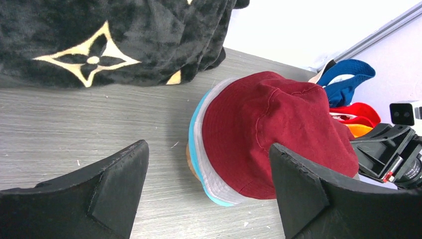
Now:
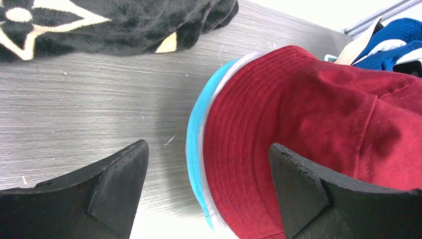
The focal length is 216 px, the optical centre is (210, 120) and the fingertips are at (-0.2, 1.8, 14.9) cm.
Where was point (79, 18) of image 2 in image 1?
[123, 61]
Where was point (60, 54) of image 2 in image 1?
[105, 84]
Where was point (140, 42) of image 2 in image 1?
[156, 76]
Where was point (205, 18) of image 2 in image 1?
[200, 61]
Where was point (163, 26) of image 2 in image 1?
[172, 65]
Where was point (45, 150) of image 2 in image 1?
[92, 144]
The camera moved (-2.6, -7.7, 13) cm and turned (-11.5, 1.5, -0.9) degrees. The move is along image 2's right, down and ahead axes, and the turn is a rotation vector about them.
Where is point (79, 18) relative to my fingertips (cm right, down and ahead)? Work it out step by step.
In image 1: (123, 61)
Lens distortion: small
With the camera's turn undone = (123, 61) rotated by (11.5, -1.5, 0.9) degrees = (110, 8)
Disparity in x = 110 - 79 = 31 px
Pixels from centre = 110 - 210 = -100 px
Depth = (focal length * move right - pixels from centre * move ahead) / disparity = (216 * (-2.6) - (-100) * 13) / 31 = (-561.6 - (-1300)) / 31 = 738.4 / 31 = 23.8 cm
Right of the camera ≈ -14.7 cm
Down from the camera ≈ -11.5 cm
From the fingertips = (right, down, depth) - fingertips = (-14.7, -11.5, 23.8) - (-0.2, 1.8, 14.9) = (-14.5, -13.3, 8.9) cm
Between the fingers? no
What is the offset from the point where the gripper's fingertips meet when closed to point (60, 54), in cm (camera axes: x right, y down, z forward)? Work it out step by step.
In image 1: (105, 84)
Lens distortion: small
With the camera's turn undone = (105, 84) rotated by (11.5, -1.5, 0.9) degrees = (93, 35)
Disparity in x = 93 - 60 = 33 px
Pixels from centre = 93 - 210 = -117 px
Depth = (focal length * move right - pixels from centre * move ahead) / disparity = (216 * (-2.6) - (-117) * 13) / 33 = (-561.6 - (-1521)) / 33 = 959.4 / 33 = 29.1 cm
Right of the camera ≈ -20.6 cm
Down from the camera ≈ -9.1 cm
From the fingertips = (right, down, depth) - fingertips = (-20.6, -9.1, 29.1) - (-0.2, 1.8, 14.9) = (-20.4, -10.9, 14.2) cm
Between the fingers? no
